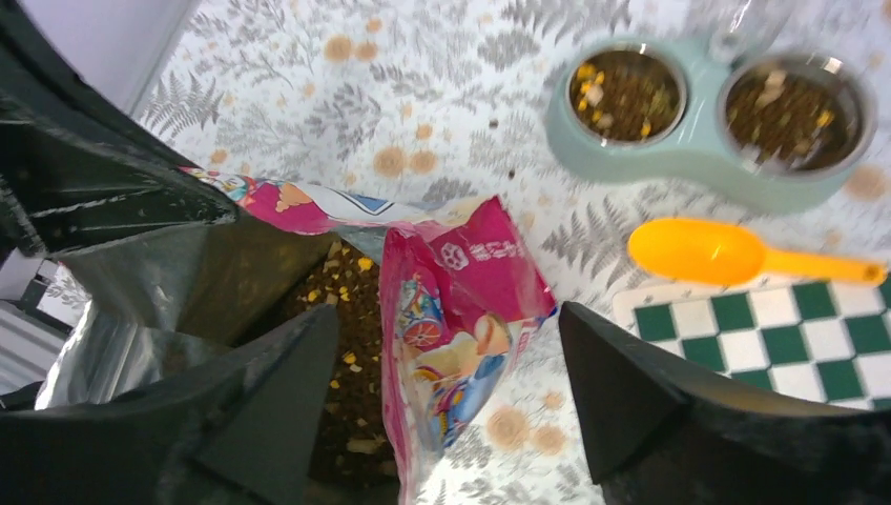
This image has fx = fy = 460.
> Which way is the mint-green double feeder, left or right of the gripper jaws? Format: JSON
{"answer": "right"}
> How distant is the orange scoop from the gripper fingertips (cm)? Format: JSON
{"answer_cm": 37.3}
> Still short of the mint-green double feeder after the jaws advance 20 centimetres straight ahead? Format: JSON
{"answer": true}
